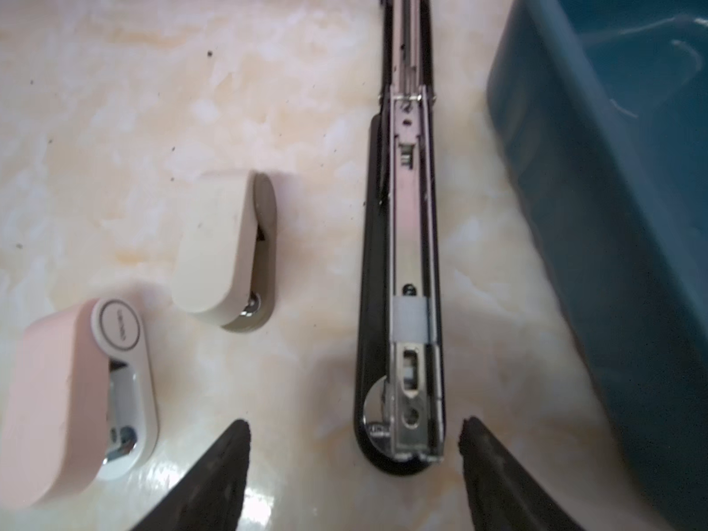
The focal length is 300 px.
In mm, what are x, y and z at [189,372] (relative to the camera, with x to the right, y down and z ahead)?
(-73, 44, 131)

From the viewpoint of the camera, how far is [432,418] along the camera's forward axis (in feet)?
0.301

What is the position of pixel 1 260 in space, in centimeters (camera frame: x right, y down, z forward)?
(-17.8, -0.2, 15.0)

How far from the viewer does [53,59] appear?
18.2cm

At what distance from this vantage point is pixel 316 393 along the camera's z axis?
0.127 m

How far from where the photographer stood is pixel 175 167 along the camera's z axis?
0.159 metres

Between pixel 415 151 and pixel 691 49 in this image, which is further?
pixel 691 49

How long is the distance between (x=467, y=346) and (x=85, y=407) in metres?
0.144

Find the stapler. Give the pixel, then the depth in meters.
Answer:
(413, 275), 0.109 meters

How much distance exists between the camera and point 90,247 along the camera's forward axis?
14.9 centimetres

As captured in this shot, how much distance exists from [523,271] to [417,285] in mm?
61

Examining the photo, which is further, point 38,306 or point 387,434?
point 38,306

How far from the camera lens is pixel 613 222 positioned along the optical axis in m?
0.085

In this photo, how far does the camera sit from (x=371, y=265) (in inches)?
5.18

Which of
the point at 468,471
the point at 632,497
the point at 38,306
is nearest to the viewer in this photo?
the point at 468,471

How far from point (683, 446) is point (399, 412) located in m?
0.077

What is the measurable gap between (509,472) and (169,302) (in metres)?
0.145

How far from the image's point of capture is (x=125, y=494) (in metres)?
0.120
